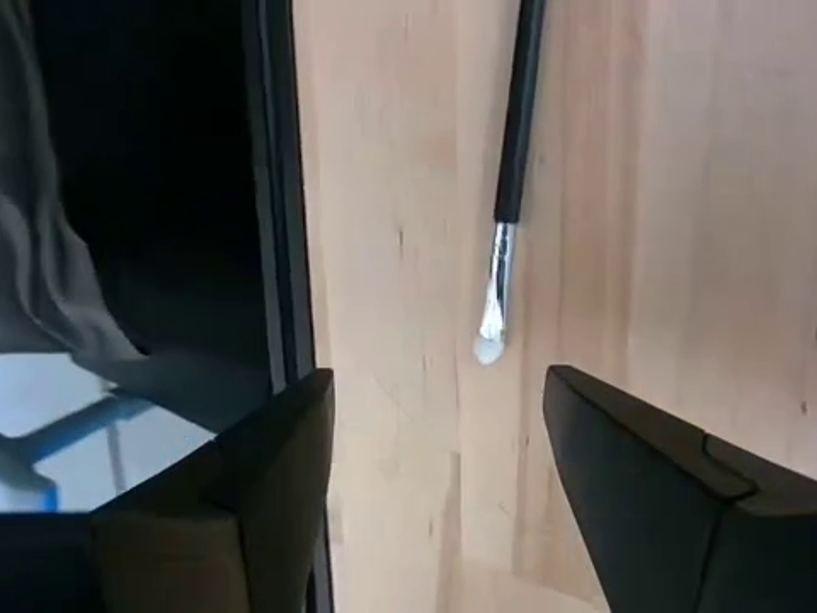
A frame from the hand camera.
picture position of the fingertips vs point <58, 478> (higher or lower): Higher.
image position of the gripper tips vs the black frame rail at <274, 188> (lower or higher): Lower.
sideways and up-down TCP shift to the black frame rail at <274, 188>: 0.051 meters left and 0.028 meters up.
